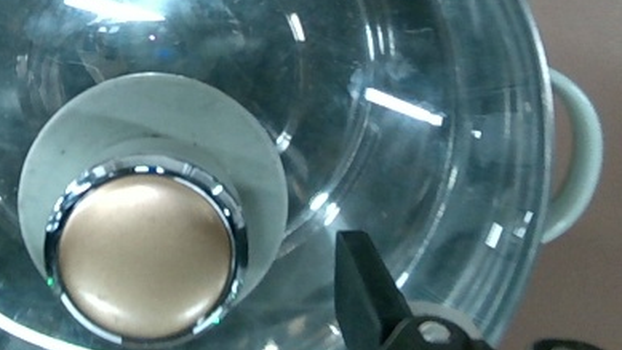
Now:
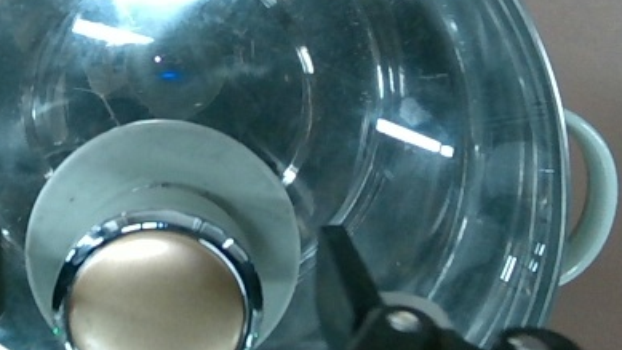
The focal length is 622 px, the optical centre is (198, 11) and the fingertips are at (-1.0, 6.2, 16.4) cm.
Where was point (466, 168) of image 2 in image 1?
[453, 136]
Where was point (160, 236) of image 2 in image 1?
[148, 181]
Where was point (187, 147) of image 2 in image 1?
[176, 99]
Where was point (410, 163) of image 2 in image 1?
[399, 132]
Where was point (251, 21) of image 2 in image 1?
out of view
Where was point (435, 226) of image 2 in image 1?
[422, 192]
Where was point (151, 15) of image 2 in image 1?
out of view
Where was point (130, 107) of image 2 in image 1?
[122, 71]
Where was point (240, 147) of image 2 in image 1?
[228, 100]
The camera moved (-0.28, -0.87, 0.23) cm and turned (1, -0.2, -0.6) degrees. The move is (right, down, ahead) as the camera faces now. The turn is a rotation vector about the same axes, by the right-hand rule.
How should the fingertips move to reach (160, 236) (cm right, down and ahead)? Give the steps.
In image 1: (148, 181)
Lens distortion: small
Without the rotation = (148, 181) rotated by (-1, 0.2, 0.6) degrees = (148, 192)
Shift in y = 192 - 236 = -44 px
Pixels from centre = 192 - 11 = 181 px
Depth = (focal length * move down - pixels from centre * move ahead) / shift = (622 * (-0.87) - 181 * 0.23) / (-44) = (-541.14 - 41.63) / (-44) = -582.77 / (-44) = 13.2 cm
Right of the camera = (x - centre x) * depth / focal length = (160 - 198) * 13.2 / 622 = -0.8 cm
Down from the camera = (y - centre y) * depth / focal length = (236 - 11) * 13.2 / 622 = 4.8 cm
From the fingertips = (right, down, depth) - fingertips = (-0.8, 4.8, 13.2) - (-1.0, 6.2, 16.4) = (0.2, -1.4, -3.2) cm
If I closed now, would that point be between the fingertips? maybe
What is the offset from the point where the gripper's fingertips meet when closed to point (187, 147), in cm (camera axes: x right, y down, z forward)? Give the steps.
In image 1: (176, 99)
Lens distortion: small
Without the rotation = (176, 99) rotated by (-1, 0.2, 0.6) degrees = (177, 110)
Shift in y = 110 - 147 = -37 px
Pixels from centre = 110 - 11 = 99 px
Depth = (focal length * move down - pixels from centre * move ahead) / shift = (622 * (-0.87) - 99 * 0.23) / (-37) = (-541.14 - 22.77) / (-37) = -563.91 / (-37) = 15.2 cm
Right of the camera = (x - centre x) * depth / focal length = (187 - 198) * 15.2 / 622 = -0.3 cm
Down from the camera = (y - centre y) * depth / focal length = (147 - 11) * 15.2 / 622 = 3.3 cm
From the fingertips = (right, down, depth) - fingertips = (-0.3, 3.3, 15.2) - (-1.0, 6.2, 16.4) = (0.7, -2.9, -1.2) cm
If I closed now, would that point be between the fingertips? no
